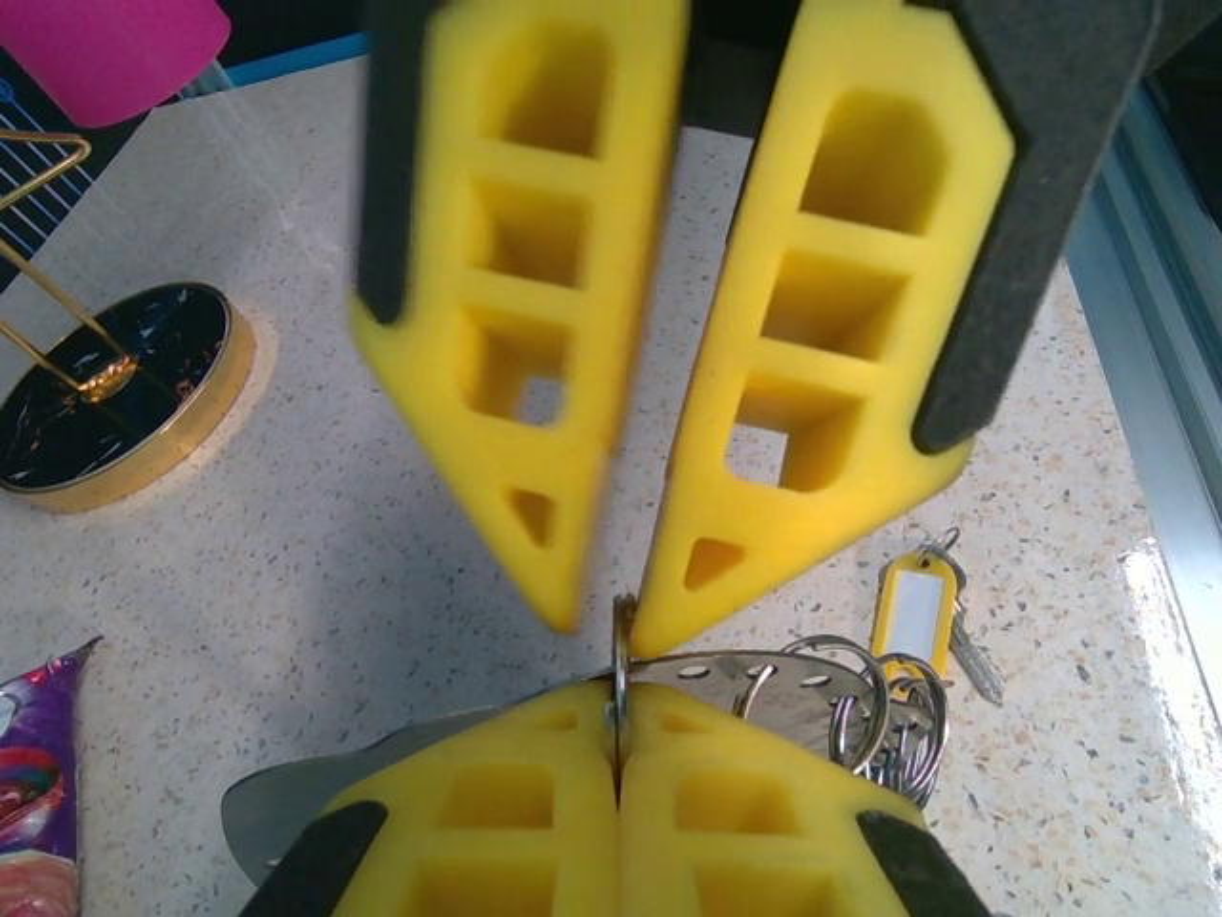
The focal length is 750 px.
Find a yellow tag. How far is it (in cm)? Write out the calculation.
Location: (913, 619)
Edge pixels: (909, 653), (922, 553)
Apparent size = √((922 − 909)² + (653 − 553)²) = 101 px
True size ≈ 3.5 cm
Depth = focal length × true size / apparent size = 750 × 3.5 / 101 = 26.0 cm
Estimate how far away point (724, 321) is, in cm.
6.4
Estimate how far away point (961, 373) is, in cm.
6.3
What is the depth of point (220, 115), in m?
0.650
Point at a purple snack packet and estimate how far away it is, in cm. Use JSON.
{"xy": [35, 702], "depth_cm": 29.2}
